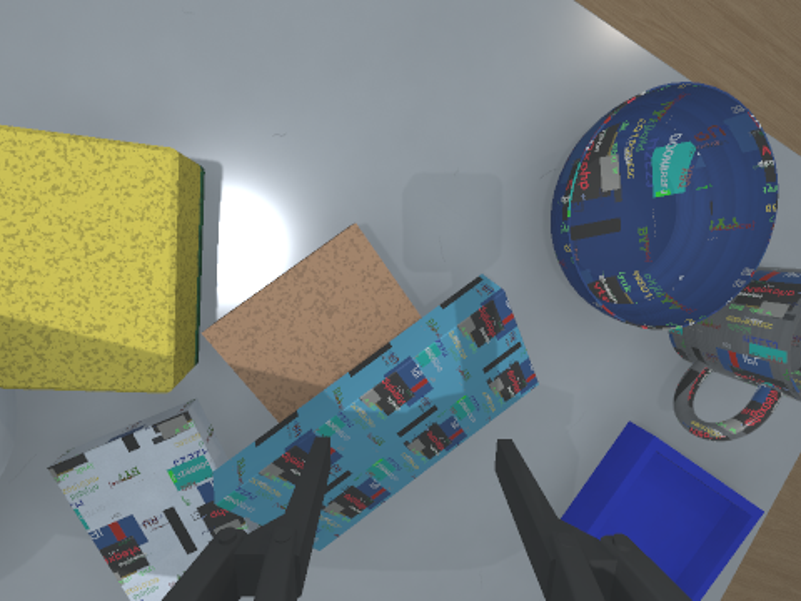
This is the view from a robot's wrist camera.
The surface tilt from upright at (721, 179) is 34 degrees.
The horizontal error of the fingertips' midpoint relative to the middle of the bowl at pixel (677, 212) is 17.5 centimetres.
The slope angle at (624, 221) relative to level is 0 degrees.
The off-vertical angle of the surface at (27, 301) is 90 degrees.
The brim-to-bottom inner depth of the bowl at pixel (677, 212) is 3.8 centimetres.
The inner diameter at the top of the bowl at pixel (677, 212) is 12.1 centimetres.
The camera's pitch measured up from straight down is 15 degrees.
